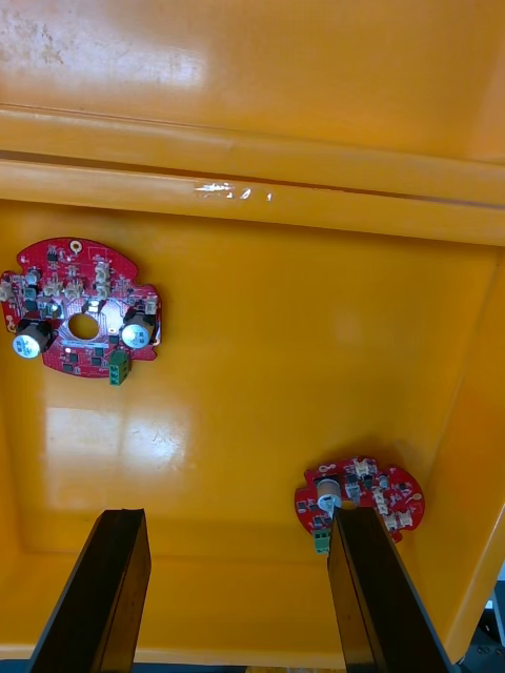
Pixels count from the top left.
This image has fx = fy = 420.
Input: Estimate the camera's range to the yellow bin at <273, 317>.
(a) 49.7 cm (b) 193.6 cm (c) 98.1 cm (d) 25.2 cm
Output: (d) 25.2 cm
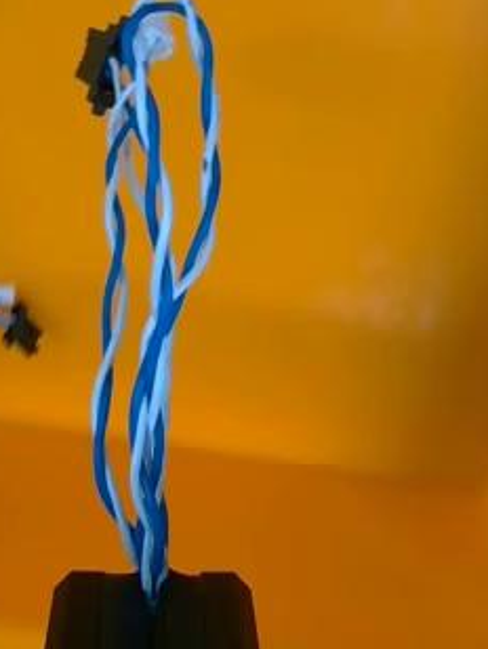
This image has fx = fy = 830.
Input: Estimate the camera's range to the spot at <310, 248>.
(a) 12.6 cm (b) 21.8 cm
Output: (b) 21.8 cm
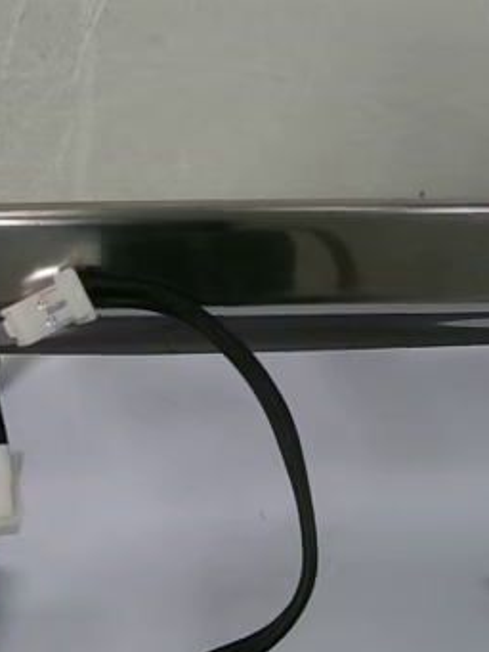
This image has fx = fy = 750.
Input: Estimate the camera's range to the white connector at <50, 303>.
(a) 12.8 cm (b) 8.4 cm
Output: (b) 8.4 cm
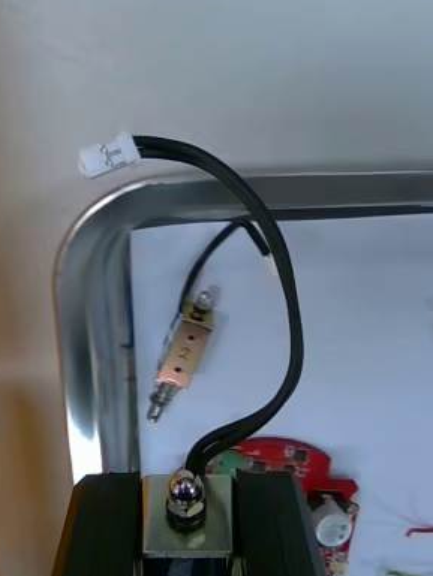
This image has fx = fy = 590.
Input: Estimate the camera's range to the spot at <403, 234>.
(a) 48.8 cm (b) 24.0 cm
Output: (b) 24.0 cm
